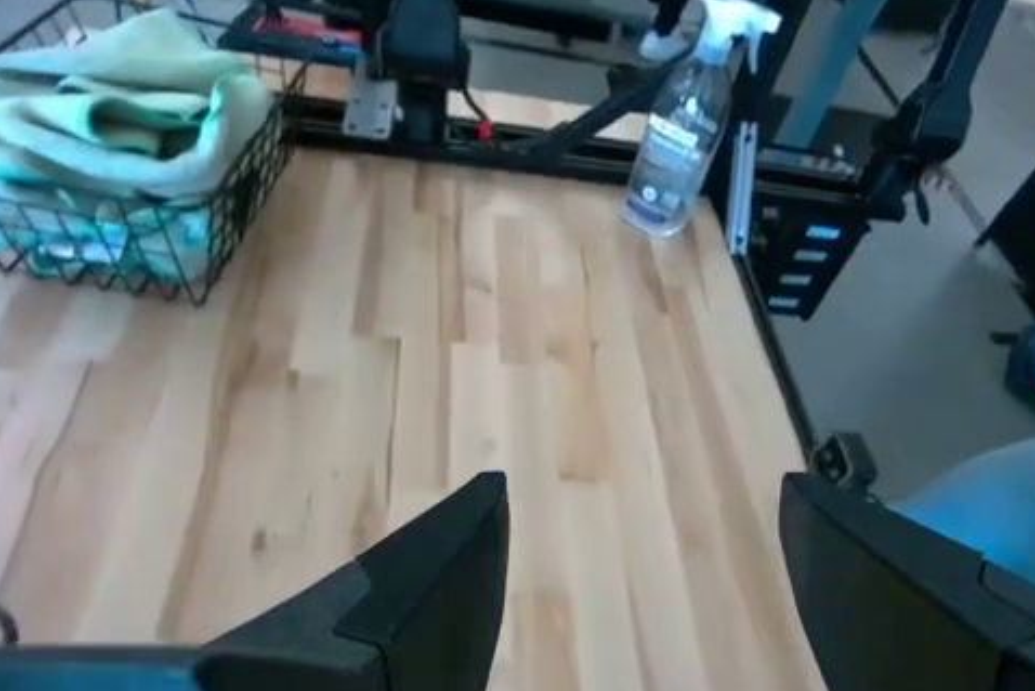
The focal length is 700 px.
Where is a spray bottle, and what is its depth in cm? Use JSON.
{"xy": [687, 122], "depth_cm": 72.5}
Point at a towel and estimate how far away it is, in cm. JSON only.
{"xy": [109, 126], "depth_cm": 50.8}
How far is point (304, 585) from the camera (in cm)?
46.6
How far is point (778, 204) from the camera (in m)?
0.92
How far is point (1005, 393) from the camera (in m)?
2.18
